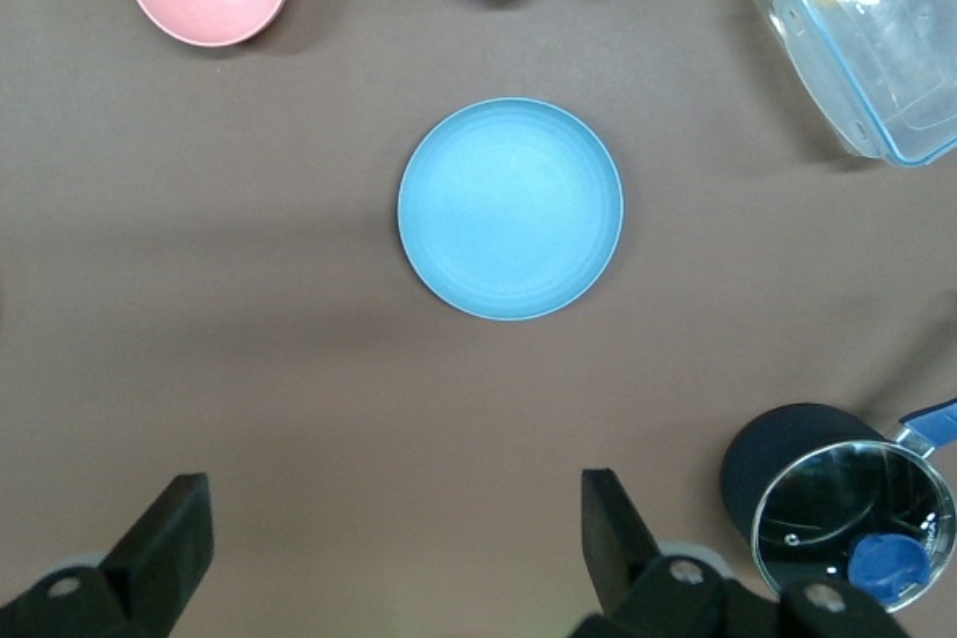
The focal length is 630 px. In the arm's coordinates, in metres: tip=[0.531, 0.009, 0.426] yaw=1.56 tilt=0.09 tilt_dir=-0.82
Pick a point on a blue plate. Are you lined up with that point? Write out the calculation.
Blue plate: at (510, 215)
Where the gripper would land: (452, 233)
Gap right in the image ≈ 0.053 m
Gap up in the image ≈ 0.016 m
Image right, in the arm's axes = (cos(yaw), sin(yaw)) = (cos(1.56), sin(1.56)) = (0.011, 1.000)
Image up, in the arm's axes = (-sin(yaw), cos(yaw)) = (-1.000, 0.011)
Move = gap right * image right + gap up * image up = 0.053 * (0.011, 1.000) + 0.016 * (-1.000, 0.011) = (-0.015, 0.053) m
Goal = tip + move = (0.531, 0.009) + (-0.015, 0.053) = (0.516, 0.062) m
Length of the move = sqrt((-0.015)^2 + 0.053^2) = 0.055 m
Lined up (within 0.02 m)? 0.055 >= 0.02, so no
